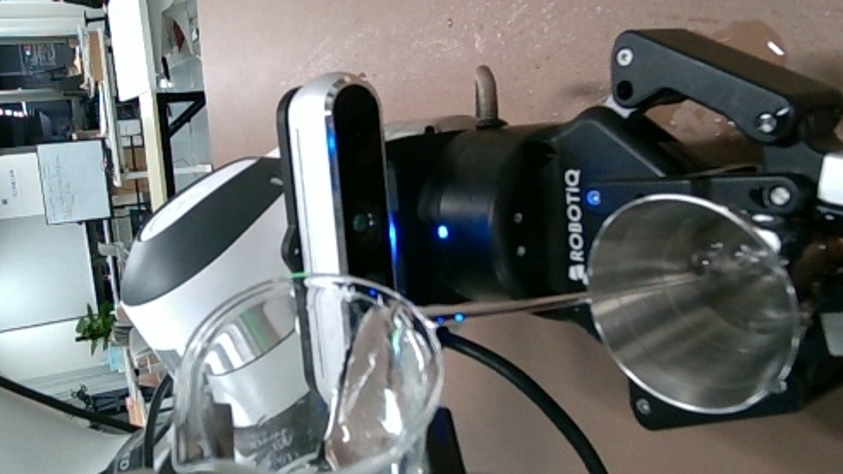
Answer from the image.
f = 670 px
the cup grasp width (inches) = 1.9
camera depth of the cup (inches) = 7.1
